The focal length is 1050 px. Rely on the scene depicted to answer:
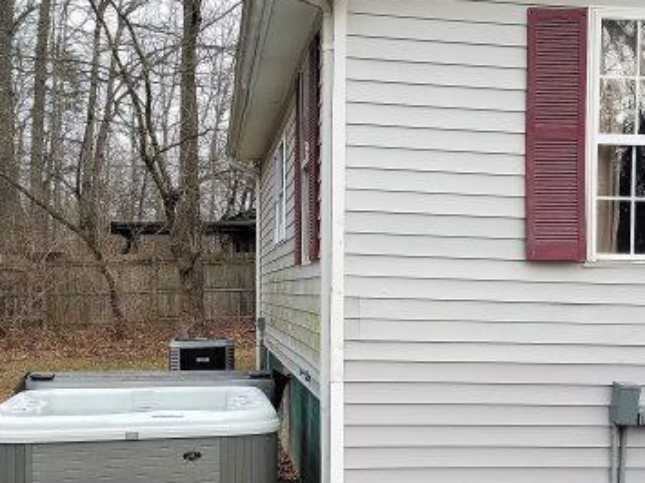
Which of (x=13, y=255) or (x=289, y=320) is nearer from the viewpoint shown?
(x=289, y=320)

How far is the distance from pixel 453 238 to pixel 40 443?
7.53ft

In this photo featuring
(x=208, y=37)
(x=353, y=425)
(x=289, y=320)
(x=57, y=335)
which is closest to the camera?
(x=353, y=425)

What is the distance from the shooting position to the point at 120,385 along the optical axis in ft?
22.8

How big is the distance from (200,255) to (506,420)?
13.5m

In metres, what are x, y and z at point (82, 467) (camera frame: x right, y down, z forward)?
(-1.18, 1.13, 5.32)

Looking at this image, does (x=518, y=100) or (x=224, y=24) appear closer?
(x=518, y=100)

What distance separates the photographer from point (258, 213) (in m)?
13.6

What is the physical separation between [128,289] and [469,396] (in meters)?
13.4

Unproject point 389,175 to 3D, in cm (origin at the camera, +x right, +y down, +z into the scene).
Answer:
(35, -34, 537)

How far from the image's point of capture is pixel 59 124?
2197cm

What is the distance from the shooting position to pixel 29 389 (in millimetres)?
7015

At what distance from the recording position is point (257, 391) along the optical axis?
6.42m

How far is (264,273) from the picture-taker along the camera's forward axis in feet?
39.7

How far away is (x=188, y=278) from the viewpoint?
18.0 meters

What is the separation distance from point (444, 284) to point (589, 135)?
1104 millimetres

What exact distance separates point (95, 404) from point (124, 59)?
48.2 feet

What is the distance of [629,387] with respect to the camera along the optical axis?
5.32m

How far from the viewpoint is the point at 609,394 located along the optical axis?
5.39 m

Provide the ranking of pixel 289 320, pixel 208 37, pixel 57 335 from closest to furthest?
1. pixel 289 320
2. pixel 57 335
3. pixel 208 37

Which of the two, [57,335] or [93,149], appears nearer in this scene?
[57,335]

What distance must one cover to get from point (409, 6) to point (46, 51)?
1655 cm

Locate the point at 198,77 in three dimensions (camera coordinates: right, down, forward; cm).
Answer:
(-246, -332, 2150)
